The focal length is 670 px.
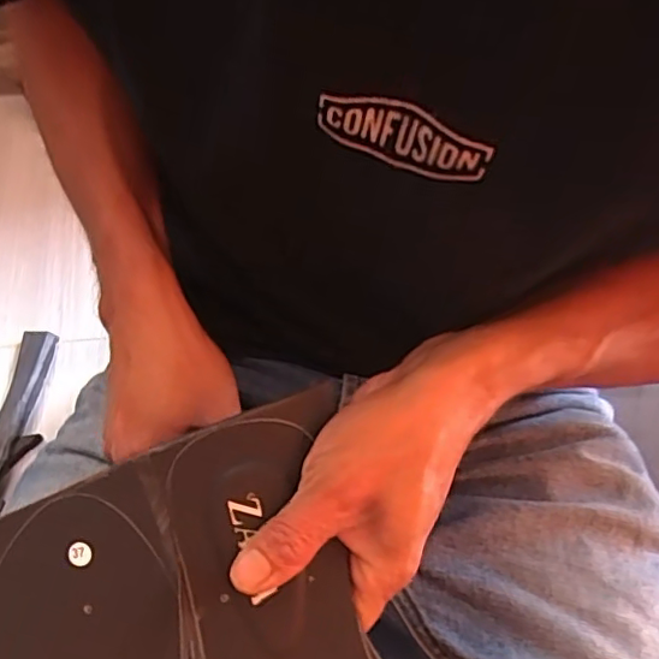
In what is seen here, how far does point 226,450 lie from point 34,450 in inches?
13.02

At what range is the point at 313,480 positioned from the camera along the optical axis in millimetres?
255

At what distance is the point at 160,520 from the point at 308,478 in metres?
0.067

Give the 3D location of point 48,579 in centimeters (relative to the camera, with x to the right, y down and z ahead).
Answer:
(-12.3, 10.8, 26.2)

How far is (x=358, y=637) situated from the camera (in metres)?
0.257

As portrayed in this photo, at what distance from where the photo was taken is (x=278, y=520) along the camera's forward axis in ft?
0.837

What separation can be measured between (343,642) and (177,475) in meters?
0.097

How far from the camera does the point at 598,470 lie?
38.1cm

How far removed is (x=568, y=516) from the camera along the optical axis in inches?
14.04

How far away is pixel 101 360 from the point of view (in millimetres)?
598

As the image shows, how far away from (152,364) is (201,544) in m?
0.101

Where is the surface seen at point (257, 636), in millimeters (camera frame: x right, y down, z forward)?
(-29, 127, 256)

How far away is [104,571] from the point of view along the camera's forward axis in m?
0.264

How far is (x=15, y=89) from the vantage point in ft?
2.652

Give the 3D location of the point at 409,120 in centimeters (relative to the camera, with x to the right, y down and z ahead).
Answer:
(2.3, -6.3, 24.5)

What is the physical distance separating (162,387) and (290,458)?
0.086 metres

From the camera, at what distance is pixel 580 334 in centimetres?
30.0

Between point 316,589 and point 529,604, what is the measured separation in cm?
12.5
